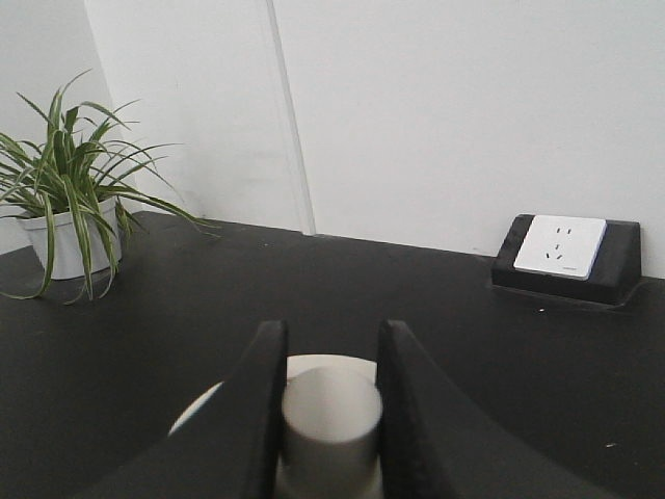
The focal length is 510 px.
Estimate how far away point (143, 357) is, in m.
0.637
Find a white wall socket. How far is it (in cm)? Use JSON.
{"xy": [559, 246], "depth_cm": 62.1}
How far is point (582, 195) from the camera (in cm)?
64.3
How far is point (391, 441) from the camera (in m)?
0.093
